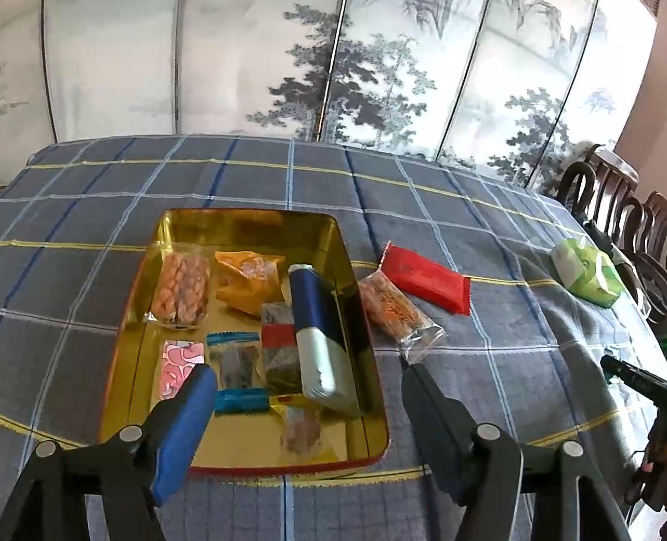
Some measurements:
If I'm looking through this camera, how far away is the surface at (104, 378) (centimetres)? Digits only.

19.4

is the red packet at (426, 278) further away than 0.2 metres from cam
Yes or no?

yes

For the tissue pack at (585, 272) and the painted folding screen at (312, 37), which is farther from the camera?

painted folding screen

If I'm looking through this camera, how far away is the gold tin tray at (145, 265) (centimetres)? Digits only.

22.5

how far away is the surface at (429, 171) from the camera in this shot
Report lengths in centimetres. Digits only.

59.5

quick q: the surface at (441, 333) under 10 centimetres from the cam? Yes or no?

no

